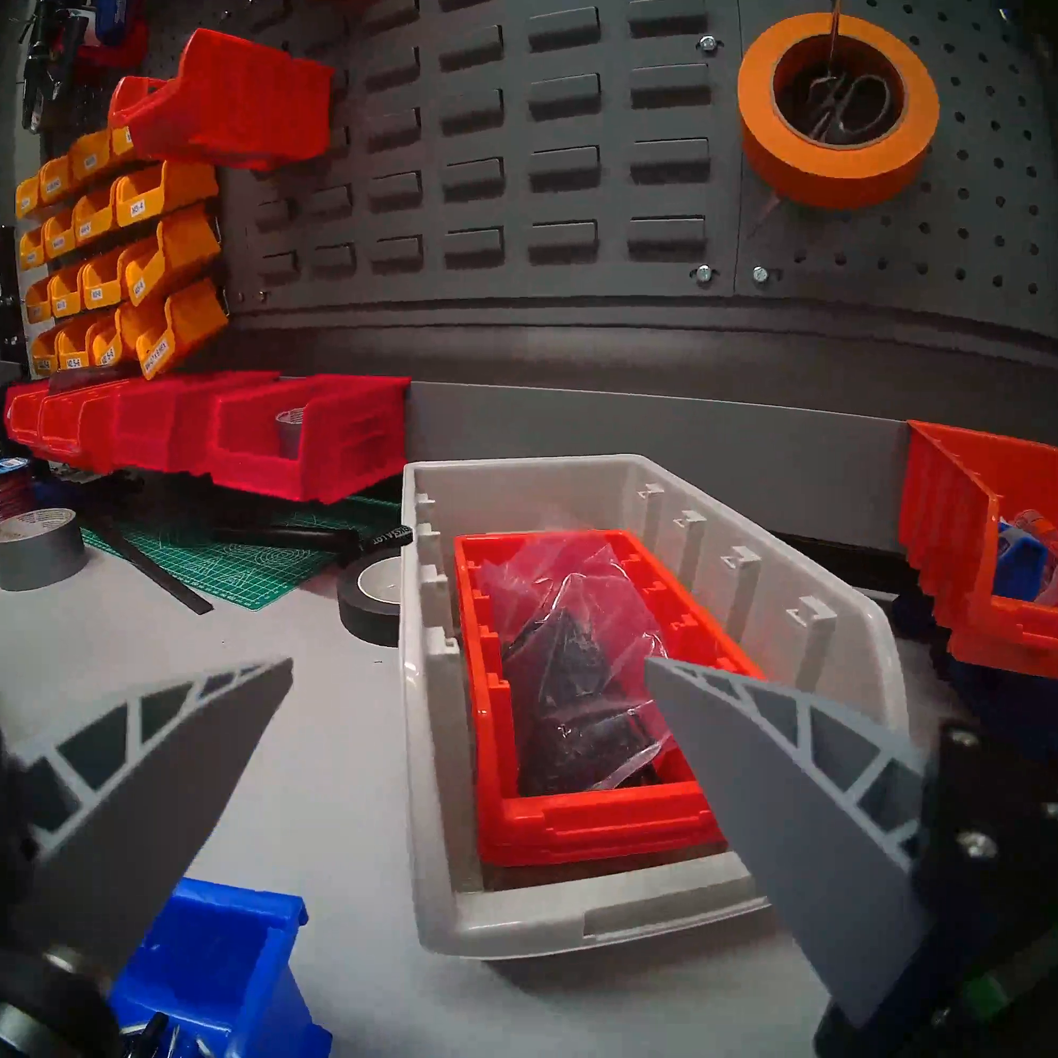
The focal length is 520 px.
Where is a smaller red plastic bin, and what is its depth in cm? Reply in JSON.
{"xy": [351, 449], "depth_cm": 38.3}
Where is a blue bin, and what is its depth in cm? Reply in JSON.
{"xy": [208, 964], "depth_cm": 12.5}
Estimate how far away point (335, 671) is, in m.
0.325
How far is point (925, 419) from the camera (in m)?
0.300
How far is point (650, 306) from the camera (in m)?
0.353
